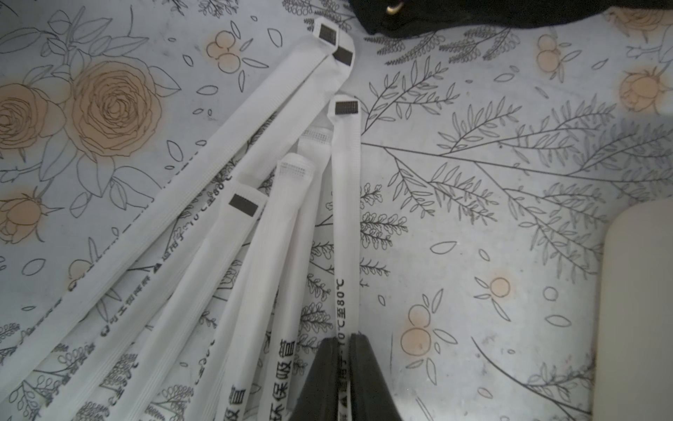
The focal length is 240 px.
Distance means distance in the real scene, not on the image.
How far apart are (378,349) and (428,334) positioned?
0.021 metres

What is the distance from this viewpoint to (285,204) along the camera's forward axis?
0.091 m

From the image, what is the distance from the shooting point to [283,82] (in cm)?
9.7

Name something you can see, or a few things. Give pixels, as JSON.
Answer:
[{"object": "box wall", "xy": [637, 291]}]

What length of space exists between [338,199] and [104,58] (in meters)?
0.111

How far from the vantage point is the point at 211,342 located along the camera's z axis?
0.306 ft

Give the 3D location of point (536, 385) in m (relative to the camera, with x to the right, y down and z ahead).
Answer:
(0.082, 0.068, 0.099)

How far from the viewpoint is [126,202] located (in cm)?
9.6

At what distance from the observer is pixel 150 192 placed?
0.316 ft

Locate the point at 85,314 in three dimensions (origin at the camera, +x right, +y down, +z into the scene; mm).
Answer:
(-99, 38, 92)

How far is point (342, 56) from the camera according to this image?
9.9 centimetres

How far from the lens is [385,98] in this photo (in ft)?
0.330

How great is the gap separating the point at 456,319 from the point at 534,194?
2.37 inches

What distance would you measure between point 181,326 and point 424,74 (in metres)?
0.137

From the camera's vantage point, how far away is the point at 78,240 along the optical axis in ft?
0.310
